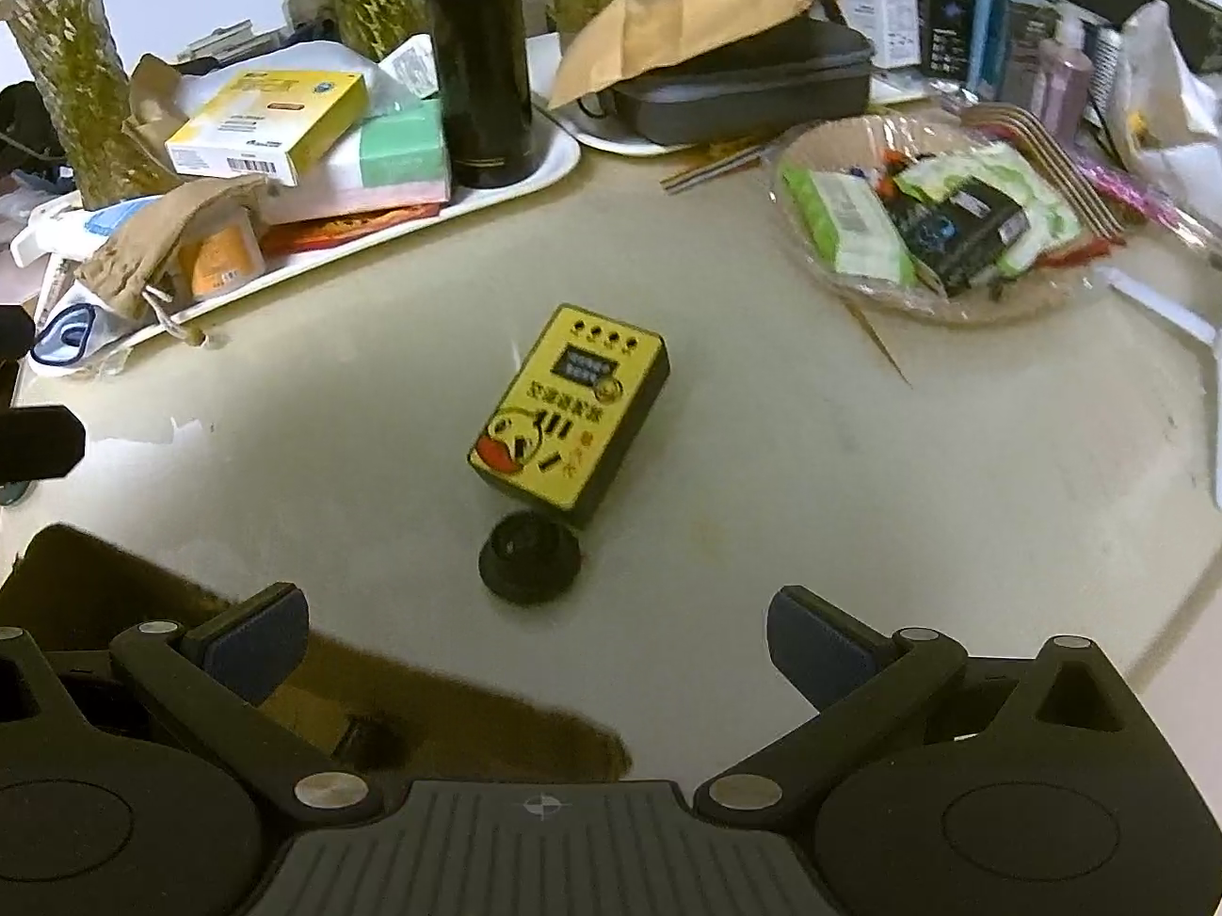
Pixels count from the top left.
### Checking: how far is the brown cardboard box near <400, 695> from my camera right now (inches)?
8.2

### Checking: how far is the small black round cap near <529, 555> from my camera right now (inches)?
10.8

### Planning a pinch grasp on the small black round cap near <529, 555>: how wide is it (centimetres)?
3.9

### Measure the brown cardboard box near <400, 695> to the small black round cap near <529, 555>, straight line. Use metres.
0.084

